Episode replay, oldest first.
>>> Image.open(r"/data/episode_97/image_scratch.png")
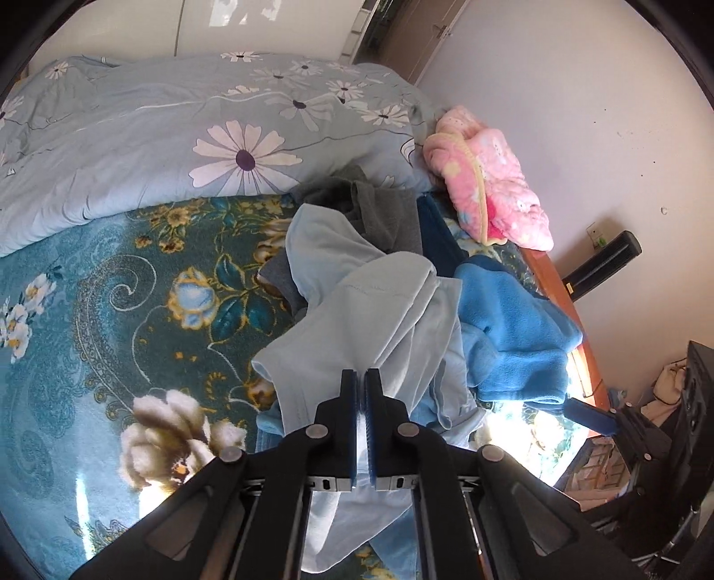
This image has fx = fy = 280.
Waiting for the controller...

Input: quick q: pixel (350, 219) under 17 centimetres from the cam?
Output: No
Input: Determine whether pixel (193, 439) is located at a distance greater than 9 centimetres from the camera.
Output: Yes
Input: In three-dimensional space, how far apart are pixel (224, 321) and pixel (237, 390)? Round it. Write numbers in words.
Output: Eight centimetres
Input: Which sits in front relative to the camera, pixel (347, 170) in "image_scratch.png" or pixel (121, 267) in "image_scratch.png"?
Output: Pixel (121, 267) in "image_scratch.png"
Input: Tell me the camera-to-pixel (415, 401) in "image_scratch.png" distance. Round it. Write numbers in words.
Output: Twenty-two centimetres
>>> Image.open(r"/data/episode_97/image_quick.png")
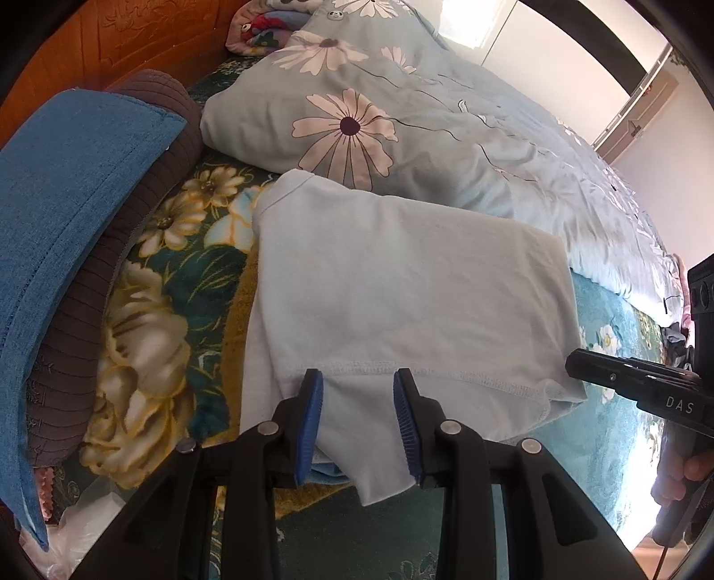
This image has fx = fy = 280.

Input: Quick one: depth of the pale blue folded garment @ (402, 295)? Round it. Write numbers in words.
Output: Fifteen centimetres
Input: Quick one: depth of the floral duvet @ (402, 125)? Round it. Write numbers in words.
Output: Twenty-eight centimetres
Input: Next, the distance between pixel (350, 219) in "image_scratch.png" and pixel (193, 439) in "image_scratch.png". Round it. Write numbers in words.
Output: Thirty-two centimetres
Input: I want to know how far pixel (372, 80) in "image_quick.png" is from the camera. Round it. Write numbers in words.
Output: Thirty-three centimetres
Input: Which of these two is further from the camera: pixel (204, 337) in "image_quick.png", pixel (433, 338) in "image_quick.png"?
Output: Pixel (204, 337) in "image_quick.png"
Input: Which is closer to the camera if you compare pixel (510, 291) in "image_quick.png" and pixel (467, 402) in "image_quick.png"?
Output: Pixel (467, 402) in "image_quick.png"
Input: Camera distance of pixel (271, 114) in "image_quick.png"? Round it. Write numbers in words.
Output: Twenty-five centimetres
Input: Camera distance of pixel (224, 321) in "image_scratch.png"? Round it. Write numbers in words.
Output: Thirty centimetres
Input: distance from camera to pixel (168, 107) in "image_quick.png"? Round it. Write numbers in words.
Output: Eighteen centimetres
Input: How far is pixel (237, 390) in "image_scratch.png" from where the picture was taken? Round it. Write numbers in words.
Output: Twenty-seven centimetres
